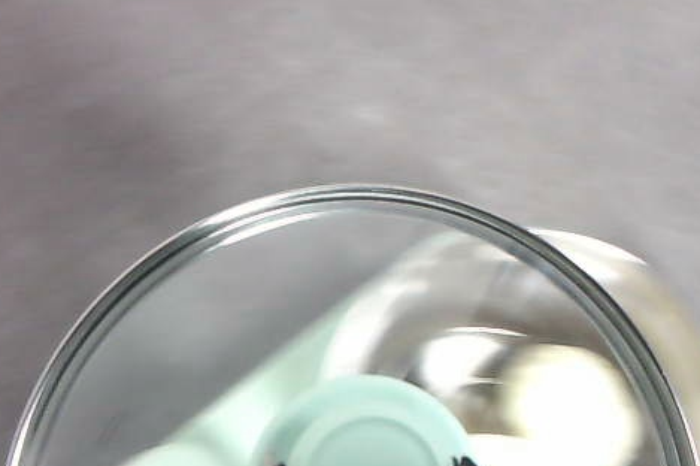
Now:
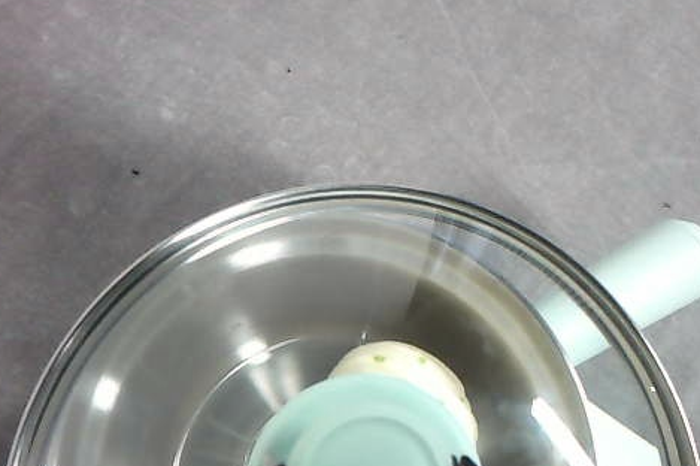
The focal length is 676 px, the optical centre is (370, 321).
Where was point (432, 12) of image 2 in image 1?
[605, 78]
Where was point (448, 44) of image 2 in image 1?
[614, 108]
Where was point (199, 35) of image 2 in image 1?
[406, 53]
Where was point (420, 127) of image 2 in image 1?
[578, 175]
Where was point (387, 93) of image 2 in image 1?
[555, 139]
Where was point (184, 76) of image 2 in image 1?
[387, 86]
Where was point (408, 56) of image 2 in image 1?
[579, 111]
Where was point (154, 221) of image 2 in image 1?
hidden
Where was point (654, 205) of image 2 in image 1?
out of view
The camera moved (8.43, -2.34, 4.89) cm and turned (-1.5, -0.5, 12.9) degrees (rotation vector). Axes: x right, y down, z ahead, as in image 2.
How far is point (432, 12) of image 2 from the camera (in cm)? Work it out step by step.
Same point in image 1: (605, 78)
Lens distortion: small
With the camera's turn undone = (605, 78) rotated by (1.5, 0.5, -12.9) degrees = (551, 9)
Disparity in x = 551 - 432 = 119 px
Pixels from centre = 551 - 370 = 181 px
Depth = (focal length * move right - pixels from centre * move ahead) / disparity = (676 * 8.43 - 181 * 4.89) / 119 = (5698.68 - 885.09) / 119 = 4813.59 / 119 = 40.5 cm
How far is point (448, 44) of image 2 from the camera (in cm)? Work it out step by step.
Same point in image 1: (614, 108)
Lens distortion: small
With the camera's turn undone = (614, 108) rotated by (1.5, 0.5, -12.9) degrees = (567, 37)
Disparity in x = 567 - 448 = 119 px
Pixels from centre = 567 - 370 = 197 px
Depth = (focal length * move right - pixels from centre * move ahead) / disparity = (676 * 8.43 - 197 * 4.89) / 119 = (5698.68 - 963.33) / 119 = 4735.35 / 119 = 39.8 cm
